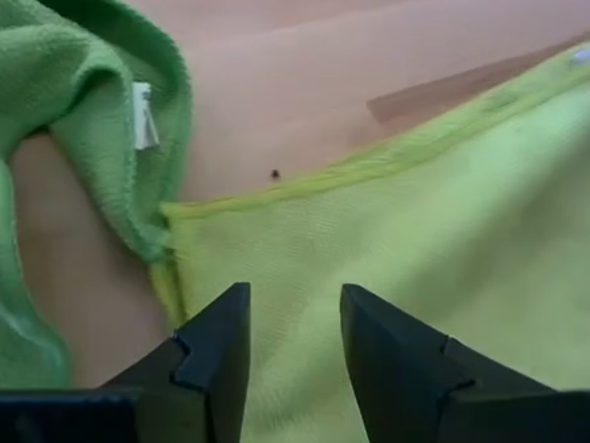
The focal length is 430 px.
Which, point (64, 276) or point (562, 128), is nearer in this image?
point (64, 276)

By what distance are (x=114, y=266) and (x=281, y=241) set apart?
0.183 ft

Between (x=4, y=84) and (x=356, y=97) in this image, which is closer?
(x=4, y=84)

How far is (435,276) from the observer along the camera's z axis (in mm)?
159

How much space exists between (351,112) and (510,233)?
0.258ft

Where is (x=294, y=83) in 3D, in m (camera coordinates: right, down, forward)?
(-0.001, -0.056, 0.177)

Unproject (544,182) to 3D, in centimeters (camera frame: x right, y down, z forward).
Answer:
(10.2, -1.6, 18.5)

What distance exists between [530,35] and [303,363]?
202 millimetres

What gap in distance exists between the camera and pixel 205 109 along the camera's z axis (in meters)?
0.162

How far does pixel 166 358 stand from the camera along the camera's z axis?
0.065 metres

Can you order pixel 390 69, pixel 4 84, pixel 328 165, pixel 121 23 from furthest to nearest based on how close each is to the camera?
pixel 390 69
pixel 328 165
pixel 121 23
pixel 4 84

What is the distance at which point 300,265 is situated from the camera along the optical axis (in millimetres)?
149

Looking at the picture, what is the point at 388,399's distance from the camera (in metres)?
0.078

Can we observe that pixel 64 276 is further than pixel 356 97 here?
No

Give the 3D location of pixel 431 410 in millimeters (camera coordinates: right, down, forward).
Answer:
(19, 27, 63)

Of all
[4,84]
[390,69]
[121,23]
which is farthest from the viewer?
[390,69]

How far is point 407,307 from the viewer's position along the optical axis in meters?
0.154

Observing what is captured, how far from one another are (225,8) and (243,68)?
0.031 m

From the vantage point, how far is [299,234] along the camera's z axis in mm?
153

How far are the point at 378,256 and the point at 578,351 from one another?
0.275 feet

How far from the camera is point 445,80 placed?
20.0 cm

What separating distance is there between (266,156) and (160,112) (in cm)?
4.1

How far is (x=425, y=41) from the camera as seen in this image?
20.5 centimetres
